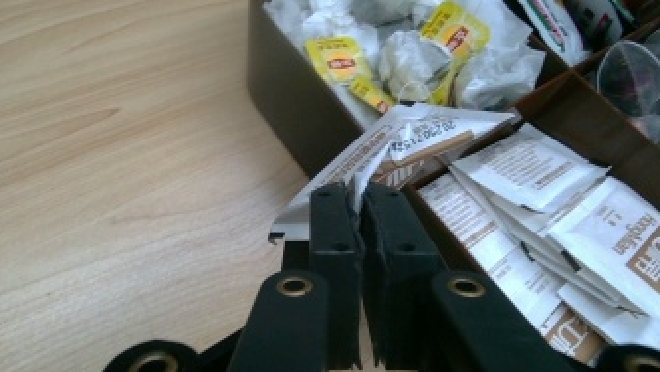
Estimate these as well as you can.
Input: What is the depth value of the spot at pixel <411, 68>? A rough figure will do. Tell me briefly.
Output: Around 19cm.
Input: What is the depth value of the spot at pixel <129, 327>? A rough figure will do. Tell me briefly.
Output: Around 17cm.
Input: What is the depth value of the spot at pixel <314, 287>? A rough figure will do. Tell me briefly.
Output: Around 7cm.
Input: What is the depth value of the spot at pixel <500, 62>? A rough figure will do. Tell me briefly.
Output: Around 22cm.
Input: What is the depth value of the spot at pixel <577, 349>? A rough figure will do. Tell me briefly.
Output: Around 18cm.
